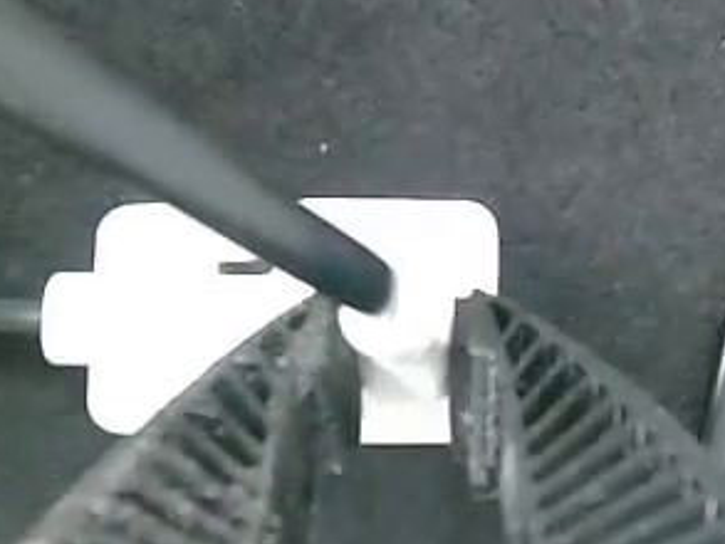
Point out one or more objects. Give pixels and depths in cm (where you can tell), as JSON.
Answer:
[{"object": "small white two-prong plug", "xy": [404, 391]}, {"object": "white outlet socket", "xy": [216, 300], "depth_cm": 14.6}]

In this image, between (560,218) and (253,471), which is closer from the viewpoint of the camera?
(253,471)

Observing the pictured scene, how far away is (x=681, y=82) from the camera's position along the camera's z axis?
15.4 centimetres

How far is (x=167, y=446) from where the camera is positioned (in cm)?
10.4

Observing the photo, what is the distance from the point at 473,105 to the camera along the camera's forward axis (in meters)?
0.156

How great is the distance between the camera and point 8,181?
15.9 cm

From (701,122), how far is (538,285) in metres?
0.033

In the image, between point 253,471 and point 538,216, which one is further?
point 538,216

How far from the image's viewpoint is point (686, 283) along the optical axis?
0.505 ft

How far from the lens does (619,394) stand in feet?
0.358

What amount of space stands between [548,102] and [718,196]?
2.8cm

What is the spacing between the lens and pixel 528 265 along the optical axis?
0.509 feet

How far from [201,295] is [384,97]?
1.47 inches

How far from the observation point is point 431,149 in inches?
6.15

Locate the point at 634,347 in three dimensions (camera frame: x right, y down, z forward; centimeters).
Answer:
(3.8, 1.1, 15.4)

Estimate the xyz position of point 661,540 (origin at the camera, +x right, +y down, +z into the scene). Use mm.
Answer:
(24, 22, 92)

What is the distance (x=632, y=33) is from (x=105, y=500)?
9.7 cm
